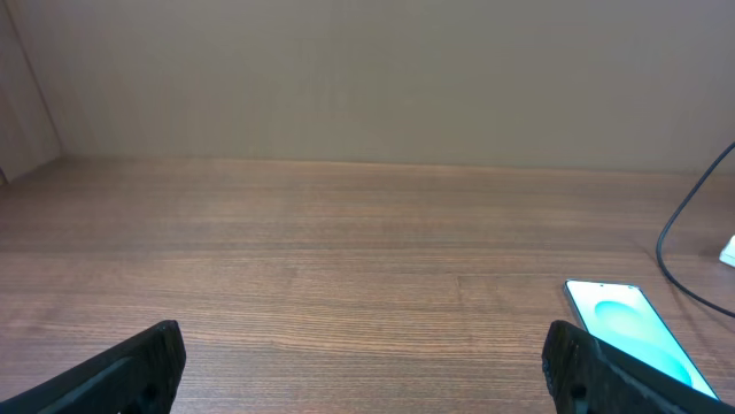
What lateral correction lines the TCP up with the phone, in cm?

22.0 centimeters to the right

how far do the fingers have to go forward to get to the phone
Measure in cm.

approximately 17.9 centimeters

